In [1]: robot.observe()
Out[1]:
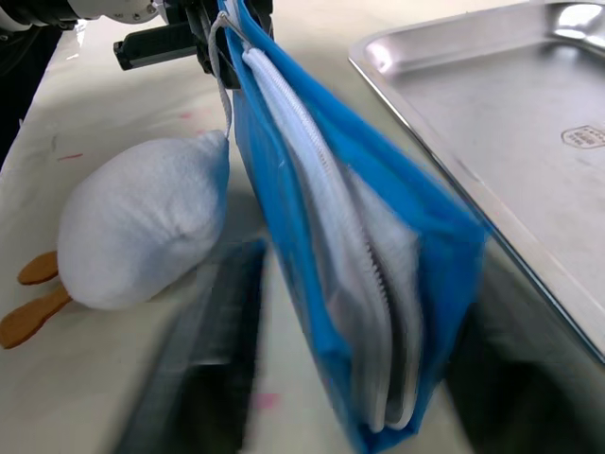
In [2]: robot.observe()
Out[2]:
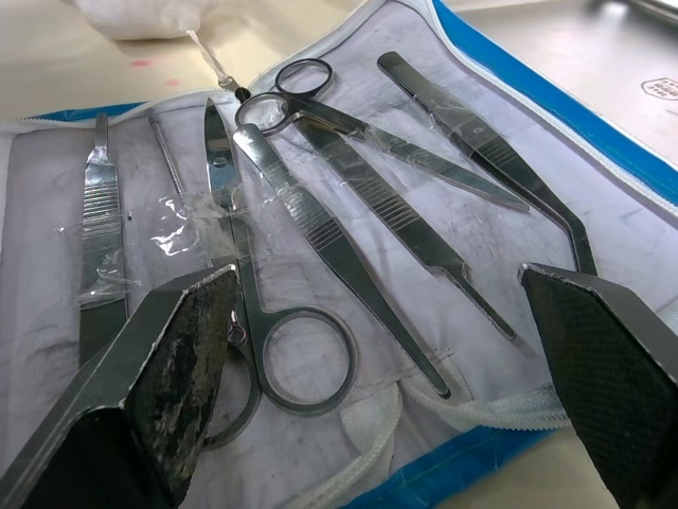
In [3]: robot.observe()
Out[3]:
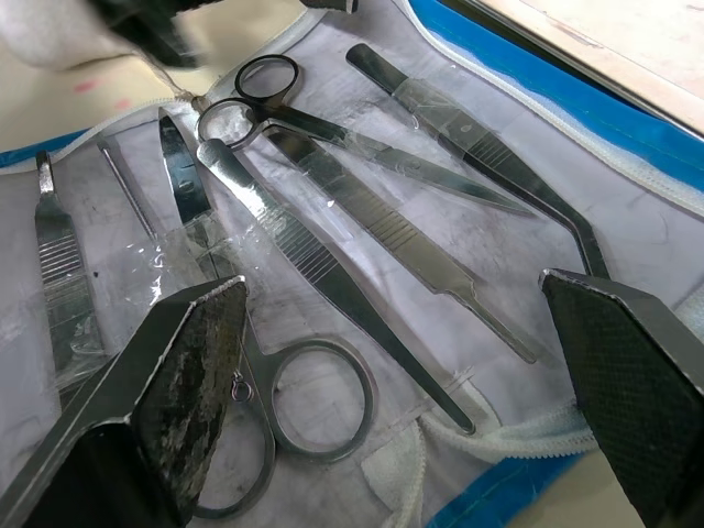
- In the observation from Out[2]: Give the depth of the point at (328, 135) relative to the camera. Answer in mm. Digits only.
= 141
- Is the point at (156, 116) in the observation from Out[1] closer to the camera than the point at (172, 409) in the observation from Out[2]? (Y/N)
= N
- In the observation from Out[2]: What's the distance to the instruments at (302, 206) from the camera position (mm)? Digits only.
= 122
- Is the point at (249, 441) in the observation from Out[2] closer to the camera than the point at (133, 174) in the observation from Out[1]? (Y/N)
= Y
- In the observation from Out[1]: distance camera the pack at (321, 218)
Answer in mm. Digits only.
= 75
